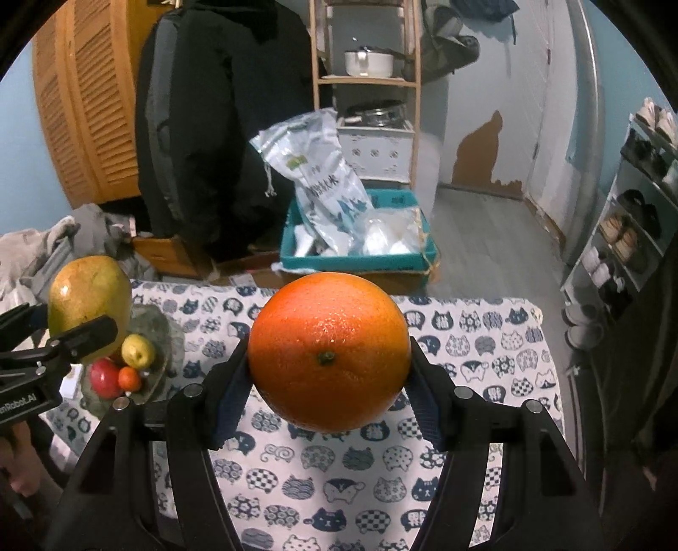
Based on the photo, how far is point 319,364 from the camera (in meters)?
0.08

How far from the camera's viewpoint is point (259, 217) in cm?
70.6

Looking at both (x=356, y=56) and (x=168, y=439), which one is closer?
(x=168, y=439)

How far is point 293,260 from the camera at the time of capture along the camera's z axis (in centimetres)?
56.0

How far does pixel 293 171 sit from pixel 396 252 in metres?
0.29

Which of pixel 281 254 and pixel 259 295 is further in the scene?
pixel 281 254

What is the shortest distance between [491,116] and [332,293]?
1674 millimetres

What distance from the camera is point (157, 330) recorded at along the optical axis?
42.1 cm

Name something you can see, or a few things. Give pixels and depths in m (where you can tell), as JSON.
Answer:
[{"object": "shoe rack", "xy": [636, 221]}, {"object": "cat-print cloth", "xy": [466, 339], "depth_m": 0.371}, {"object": "small orange fruit", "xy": [129, 378], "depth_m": 0.309}, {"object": "grey plate", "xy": [163, 335]}, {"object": "teal box", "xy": [360, 254], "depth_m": 0.580}, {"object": "red apple", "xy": [104, 377]}]

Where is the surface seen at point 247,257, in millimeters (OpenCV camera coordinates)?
(-280, -60, 880)

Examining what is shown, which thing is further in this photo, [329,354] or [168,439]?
[329,354]

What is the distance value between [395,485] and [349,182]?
2.123 feet

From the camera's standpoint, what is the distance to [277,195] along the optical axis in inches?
25.45

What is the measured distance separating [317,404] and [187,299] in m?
0.46

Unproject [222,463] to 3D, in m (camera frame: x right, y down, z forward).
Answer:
(-0.138, 0.248, 0.256)

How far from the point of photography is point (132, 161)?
2.068 feet

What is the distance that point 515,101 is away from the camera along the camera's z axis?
983 mm

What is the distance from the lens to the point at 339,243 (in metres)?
0.60
